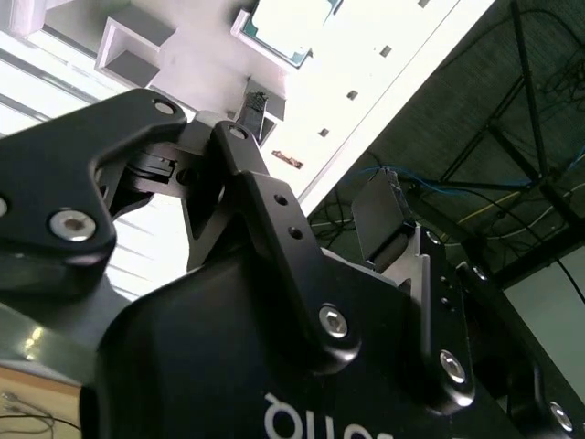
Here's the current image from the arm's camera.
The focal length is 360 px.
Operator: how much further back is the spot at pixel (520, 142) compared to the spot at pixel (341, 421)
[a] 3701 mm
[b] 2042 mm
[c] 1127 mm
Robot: [c]
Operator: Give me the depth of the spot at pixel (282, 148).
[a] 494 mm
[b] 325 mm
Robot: [b]
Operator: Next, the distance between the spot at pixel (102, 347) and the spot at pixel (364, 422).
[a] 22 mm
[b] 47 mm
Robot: [b]
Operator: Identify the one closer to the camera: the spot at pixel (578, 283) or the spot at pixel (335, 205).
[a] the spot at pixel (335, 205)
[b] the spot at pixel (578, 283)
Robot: [b]
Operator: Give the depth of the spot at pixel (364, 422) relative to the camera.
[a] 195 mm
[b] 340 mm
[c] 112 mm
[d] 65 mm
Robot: [d]
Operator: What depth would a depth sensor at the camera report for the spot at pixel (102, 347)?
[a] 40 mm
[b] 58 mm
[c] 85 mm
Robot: [b]
